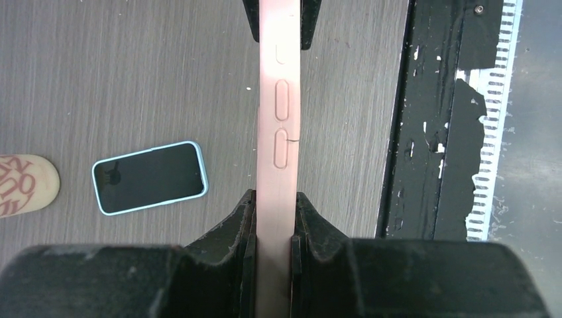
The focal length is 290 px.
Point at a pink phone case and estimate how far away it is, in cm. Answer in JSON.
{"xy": [278, 30], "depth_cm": 8.6}
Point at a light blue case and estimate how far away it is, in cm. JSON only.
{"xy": [168, 146], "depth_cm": 37.7}
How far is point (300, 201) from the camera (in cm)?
12.3
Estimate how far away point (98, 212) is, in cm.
39.6
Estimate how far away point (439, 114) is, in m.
0.365
